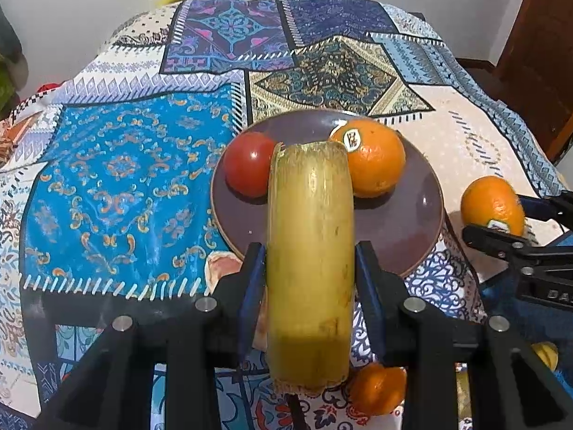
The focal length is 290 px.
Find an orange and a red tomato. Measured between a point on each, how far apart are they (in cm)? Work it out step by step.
Orange: at (374, 156), depth ≈ 21.0 cm
Red tomato: at (248, 164), depth ≈ 21.1 cm
Offset across the image ≈ 9.4 cm
Depth offset = 21.1 - 21.0 = 0.1 cm
Straight-line distance = sqrt(offset across the image^2 + depth offset^2) = sqrt(9.4^2 + 0.1^2) = 9.4 cm
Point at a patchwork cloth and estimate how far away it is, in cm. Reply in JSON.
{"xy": [124, 175], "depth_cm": 22.4}
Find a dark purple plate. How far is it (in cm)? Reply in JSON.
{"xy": [414, 217], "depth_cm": 22.8}
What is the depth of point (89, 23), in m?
0.831
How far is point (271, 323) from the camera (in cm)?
10.2
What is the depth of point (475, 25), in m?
1.551
